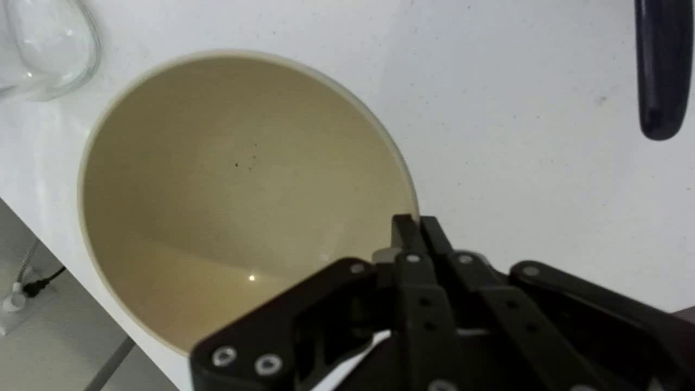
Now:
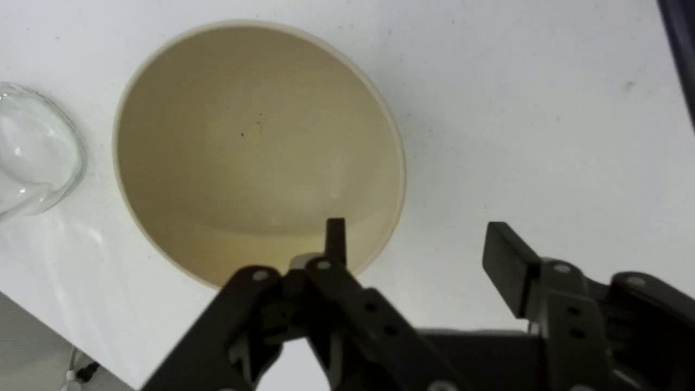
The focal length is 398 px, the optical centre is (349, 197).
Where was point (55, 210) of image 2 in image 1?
[55, 104]
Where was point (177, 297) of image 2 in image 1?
hidden
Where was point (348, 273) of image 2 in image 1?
on the gripper
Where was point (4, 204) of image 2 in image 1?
[5, 86]
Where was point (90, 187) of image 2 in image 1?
[96, 89]
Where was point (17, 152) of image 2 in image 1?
[29, 40]
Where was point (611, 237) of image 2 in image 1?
[560, 231]
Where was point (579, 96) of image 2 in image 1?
[560, 100]
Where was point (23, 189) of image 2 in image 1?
[29, 73]
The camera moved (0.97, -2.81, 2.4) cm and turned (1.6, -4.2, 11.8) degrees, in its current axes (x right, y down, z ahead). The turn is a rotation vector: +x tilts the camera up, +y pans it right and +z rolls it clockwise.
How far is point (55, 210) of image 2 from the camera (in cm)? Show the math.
Same point in image 1: (55, 104)
Lens distortion: small
Without the rotation = (55, 104) rotated by (-1.6, 4.2, -11.8) degrees = (88, 176)
Parallax in y = 176 - 210 = -34 px
Pixels from centre = 176 - 197 = -21 px
Depth = (focal length × move down - pixels from centre × move ahead) / parallax = (398 × (-2.81) - (-21) × 2.4) / (-34) = (-1118.38 - (-50.4)) / (-34) = -1067.98 / (-34) = 31.4 cm
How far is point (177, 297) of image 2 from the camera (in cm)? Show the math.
Same point in image 1: hidden, so can't triangulate
Estimated depth ≈ 33.3 cm
